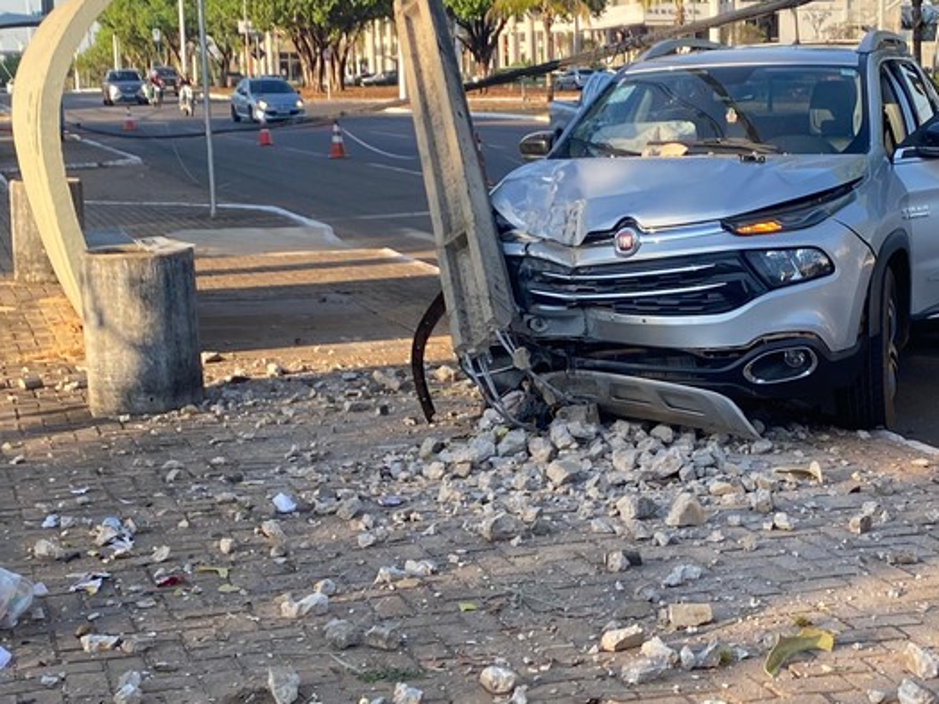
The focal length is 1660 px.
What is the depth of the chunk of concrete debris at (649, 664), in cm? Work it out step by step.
Edges: (668, 644), (627, 684)
Actual span ≈ 17.7 cm
Span in pixels = √((668 - 627)² + (684 - 644)²) = 57 px
Distance from the camera = focal length · actual span / span in pixels = 1660 · 17.7 / 57 = 515.5 cm
